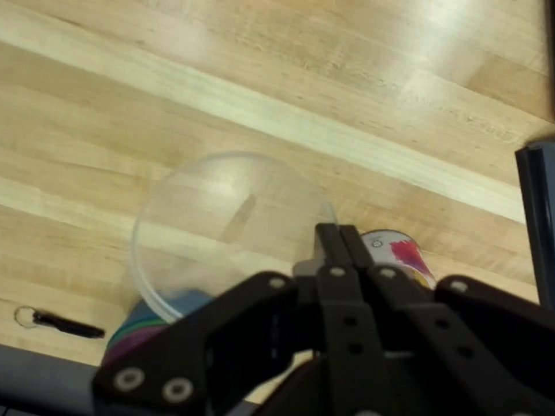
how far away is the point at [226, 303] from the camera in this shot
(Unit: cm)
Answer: 10.8
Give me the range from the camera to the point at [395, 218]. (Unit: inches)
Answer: 13.8
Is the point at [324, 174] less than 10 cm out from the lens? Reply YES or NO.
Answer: NO
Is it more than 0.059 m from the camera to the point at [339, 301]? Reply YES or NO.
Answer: YES
